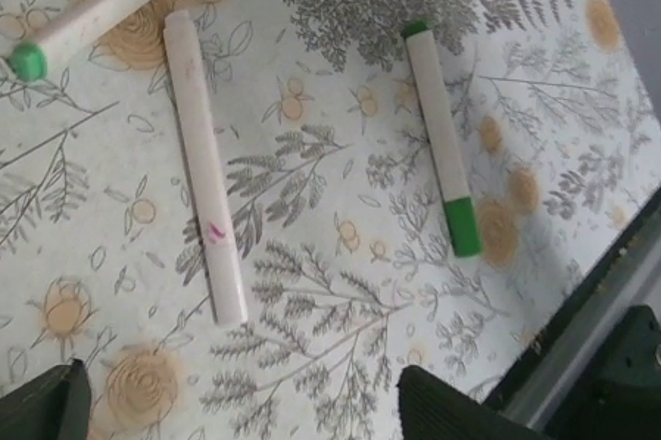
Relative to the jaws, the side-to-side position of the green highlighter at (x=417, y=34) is 87 millimeters right.
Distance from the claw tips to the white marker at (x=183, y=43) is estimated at 149 millimeters.
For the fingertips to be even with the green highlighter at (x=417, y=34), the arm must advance 223 millimeters.
